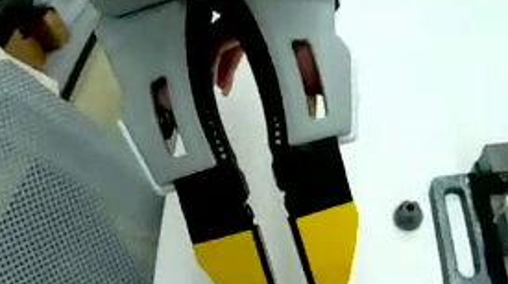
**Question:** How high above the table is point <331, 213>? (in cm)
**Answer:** 11.3 cm.

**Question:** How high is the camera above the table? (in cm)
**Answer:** 22.5 cm.

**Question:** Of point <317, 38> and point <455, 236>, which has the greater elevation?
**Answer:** Point <317, 38>.

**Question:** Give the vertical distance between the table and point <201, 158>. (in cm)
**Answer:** 13.1 cm.

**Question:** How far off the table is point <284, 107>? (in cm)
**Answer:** 13.6 cm.

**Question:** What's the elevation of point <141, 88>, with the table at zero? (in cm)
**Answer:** 15.0 cm.

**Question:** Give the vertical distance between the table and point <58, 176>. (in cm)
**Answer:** 5.9 cm.

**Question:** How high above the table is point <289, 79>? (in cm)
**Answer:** 14.0 cm.

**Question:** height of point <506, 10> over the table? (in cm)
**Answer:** 0.0 cm.

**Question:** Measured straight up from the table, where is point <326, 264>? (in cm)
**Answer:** 10.3 cm.

